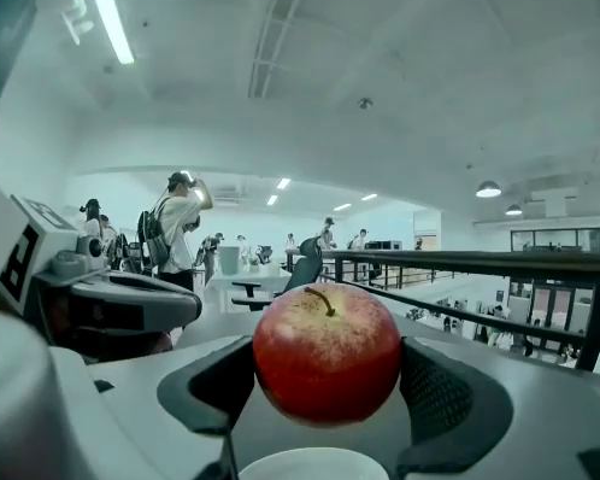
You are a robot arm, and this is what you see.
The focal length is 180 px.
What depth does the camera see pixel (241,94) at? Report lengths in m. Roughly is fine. 2.46 m or so.
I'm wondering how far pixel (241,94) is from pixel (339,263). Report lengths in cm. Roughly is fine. Roughly 299 cm in a straight line.
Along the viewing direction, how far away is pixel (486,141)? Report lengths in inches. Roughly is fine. Close to 92 in.
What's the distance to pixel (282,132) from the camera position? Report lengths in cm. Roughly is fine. Its depth is about 272 cm.
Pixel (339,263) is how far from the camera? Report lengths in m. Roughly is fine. It's about 1.34 m away.
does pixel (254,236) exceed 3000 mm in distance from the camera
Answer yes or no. yes
